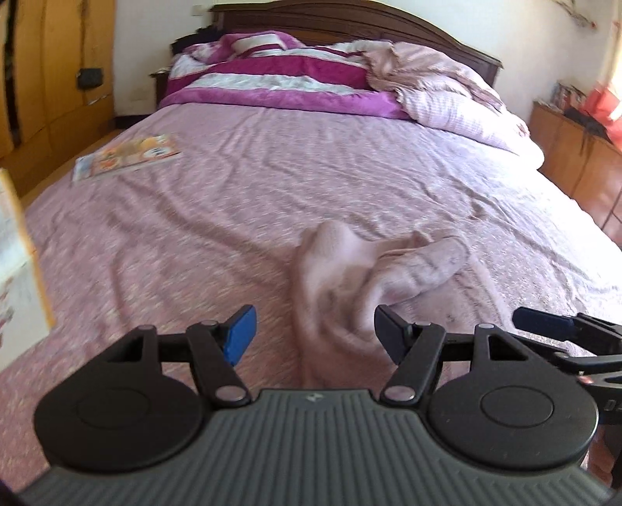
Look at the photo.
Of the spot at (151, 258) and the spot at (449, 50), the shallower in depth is the spot at (151, 258).
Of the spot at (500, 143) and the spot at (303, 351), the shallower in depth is the spot at (303, 351).
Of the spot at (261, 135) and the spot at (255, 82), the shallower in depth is the spot at (261, 135).
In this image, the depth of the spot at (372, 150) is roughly 0.720m.
